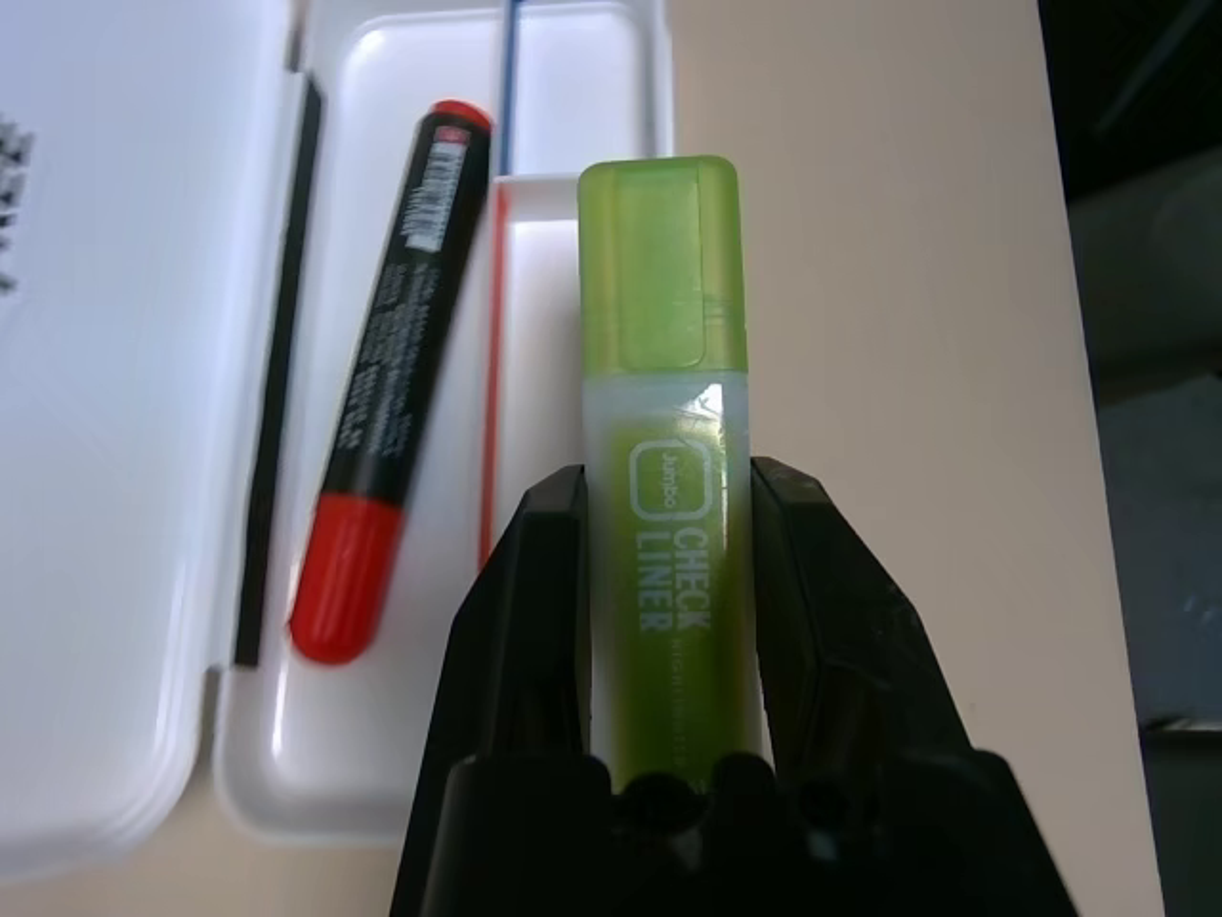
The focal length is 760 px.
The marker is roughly 1.6 centimeters across.
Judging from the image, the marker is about 12.4 centimeters long.
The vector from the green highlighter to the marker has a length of 6.9 centimeters.
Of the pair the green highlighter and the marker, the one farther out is the marker.
